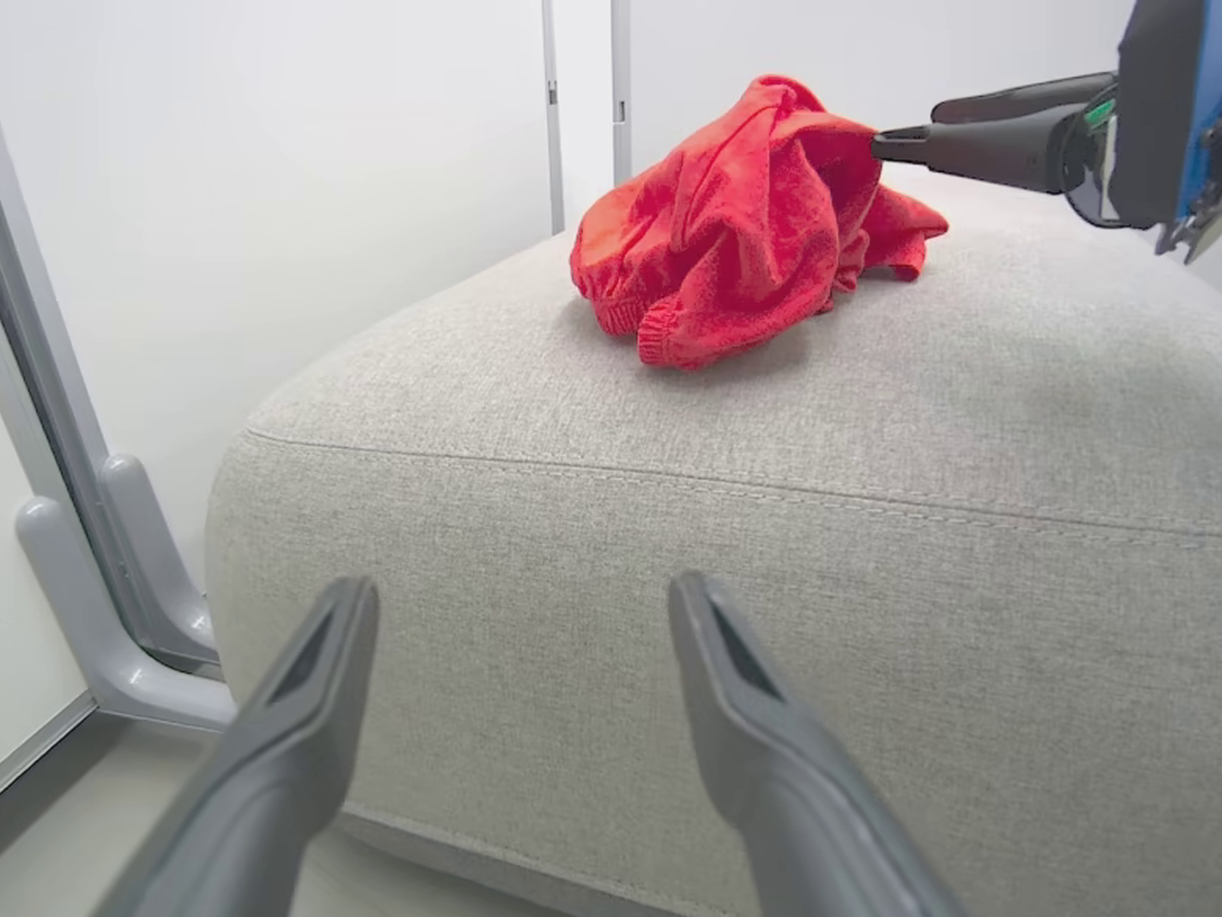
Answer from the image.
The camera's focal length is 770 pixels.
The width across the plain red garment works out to 83 mm.
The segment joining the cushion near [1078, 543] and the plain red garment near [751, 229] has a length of 155 mm.
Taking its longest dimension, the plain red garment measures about 119 mm.
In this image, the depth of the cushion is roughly 248 mm.
